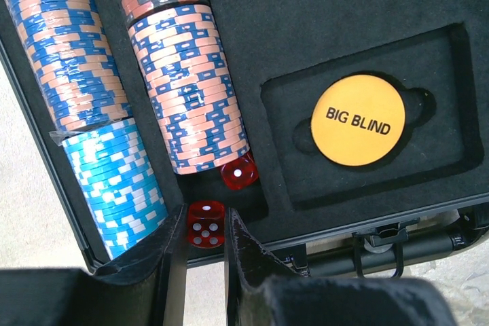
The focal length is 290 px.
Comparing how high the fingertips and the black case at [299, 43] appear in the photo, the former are lower.
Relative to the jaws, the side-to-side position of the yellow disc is 0.078 metres to the right.
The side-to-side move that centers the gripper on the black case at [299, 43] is 0.042 metres to the right.
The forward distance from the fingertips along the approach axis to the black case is 0.047 metres.
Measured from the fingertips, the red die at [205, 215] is 0.013 metres away.
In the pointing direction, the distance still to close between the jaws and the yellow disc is 0.038 metres.
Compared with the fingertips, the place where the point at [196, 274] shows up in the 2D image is lower.
